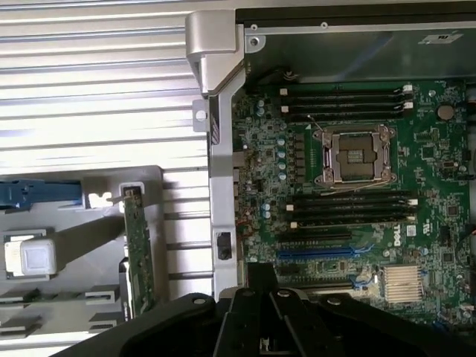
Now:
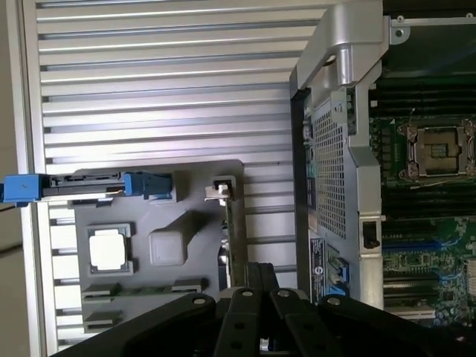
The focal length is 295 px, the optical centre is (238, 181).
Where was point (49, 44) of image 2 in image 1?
out of view
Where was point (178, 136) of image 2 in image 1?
[97, 142]
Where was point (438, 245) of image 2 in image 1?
[352, 251]
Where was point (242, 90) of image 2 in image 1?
[160, 95]
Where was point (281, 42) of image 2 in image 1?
hidden
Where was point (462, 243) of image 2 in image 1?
[379, 250]
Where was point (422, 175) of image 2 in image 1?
[338, 181]
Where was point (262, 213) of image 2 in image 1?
[182, 218]
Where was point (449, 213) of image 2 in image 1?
[366, 220]
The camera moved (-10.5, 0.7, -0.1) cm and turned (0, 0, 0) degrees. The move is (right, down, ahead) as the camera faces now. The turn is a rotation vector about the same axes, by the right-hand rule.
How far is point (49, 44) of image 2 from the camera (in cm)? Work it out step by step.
In image 1: out of view, so can't triangulate
Depth by eye ≈ 37.6 cm
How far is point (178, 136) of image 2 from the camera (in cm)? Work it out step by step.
In image 1: (97, 142)
Lens distortion: small
Corrected for the turn = (97, 142) rotated by (0, 0, 0) degrees = (97, 142)
Disparity in x = 97 - 178 = -81 px
Pixels from centre = 97 - 238 = -141 px
Depth = (focal length * move right - pixels from centre * move ahead) / disparity = (295 * (-10.5) - (-141) * (-0.1)) / (-81) = (-3097.5 - 14.1) / (-81) = -3111.6 / (-81) = 38.4 cm
